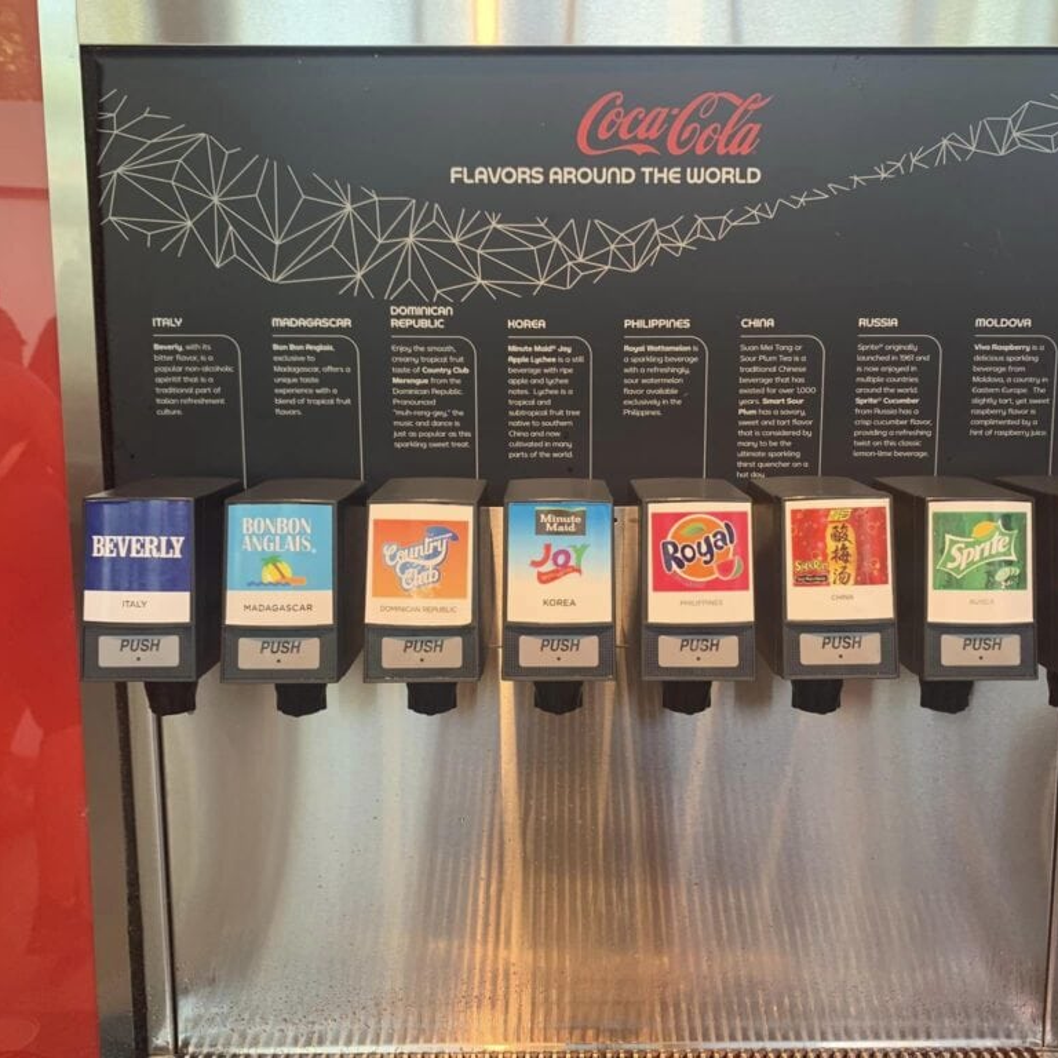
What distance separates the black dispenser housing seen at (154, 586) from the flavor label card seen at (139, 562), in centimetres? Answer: ~1.9 centimetres
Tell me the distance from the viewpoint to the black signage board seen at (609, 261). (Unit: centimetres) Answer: ~84.6 centimetres
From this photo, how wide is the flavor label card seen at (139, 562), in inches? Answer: ~2.8 inches
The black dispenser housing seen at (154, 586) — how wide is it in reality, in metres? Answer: ~0.091 metres
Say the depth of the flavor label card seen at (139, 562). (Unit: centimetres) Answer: ~74.0 centimetres
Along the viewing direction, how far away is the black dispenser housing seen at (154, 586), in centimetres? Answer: ~74.0 centimetres
